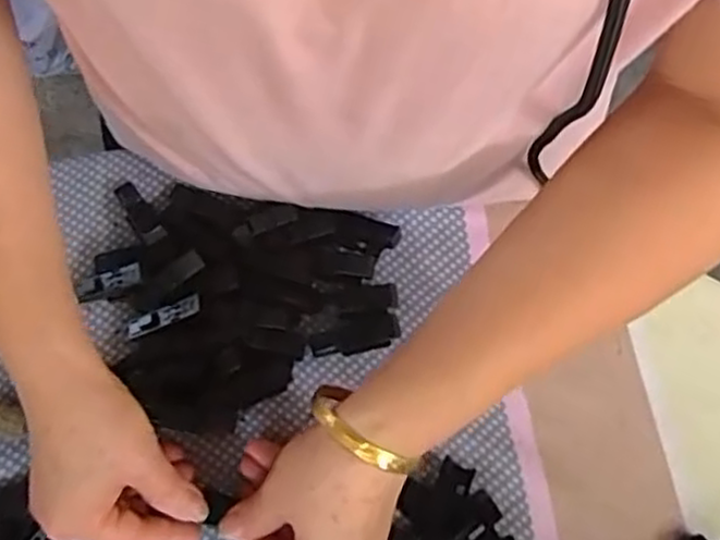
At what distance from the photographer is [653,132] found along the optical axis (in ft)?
1.006

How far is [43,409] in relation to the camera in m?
0.346

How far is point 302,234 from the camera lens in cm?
45.2

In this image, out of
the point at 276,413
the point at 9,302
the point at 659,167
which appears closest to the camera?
the point at 659,167

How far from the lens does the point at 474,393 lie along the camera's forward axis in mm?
335

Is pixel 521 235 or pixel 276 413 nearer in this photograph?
pixel 521 235

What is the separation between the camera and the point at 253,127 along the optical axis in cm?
31.5

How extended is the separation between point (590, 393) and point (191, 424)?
0.226 metres

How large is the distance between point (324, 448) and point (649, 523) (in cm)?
20.4

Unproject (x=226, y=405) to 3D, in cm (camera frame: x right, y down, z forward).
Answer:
(-7.6, 7.5, 43.7)

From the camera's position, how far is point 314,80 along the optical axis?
0.874ft

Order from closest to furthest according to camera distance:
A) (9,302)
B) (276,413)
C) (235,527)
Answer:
(9,302)
(235,527)
(276,413)

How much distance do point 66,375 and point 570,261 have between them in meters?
0.227

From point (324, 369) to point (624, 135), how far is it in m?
0.218

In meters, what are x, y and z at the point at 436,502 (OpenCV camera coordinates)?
(0.039, 0.120, 0.423)

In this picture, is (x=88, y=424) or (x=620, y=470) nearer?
(x=88, y=424)

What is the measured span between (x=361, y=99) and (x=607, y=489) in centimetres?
28.6

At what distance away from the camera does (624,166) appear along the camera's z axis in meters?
0.314

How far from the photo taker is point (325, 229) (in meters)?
0.450

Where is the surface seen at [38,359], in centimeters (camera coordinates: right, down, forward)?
(-14.6, 4.1, 34.5)

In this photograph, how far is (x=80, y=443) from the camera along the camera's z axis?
1.152 feet
